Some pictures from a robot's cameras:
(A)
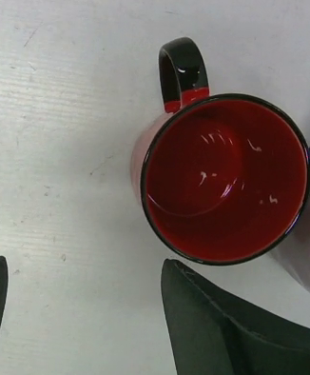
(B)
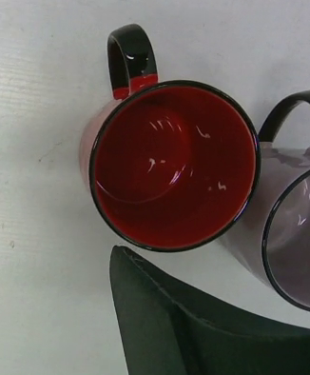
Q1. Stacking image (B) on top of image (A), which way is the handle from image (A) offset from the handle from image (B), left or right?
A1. right

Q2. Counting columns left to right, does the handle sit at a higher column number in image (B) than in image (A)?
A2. no

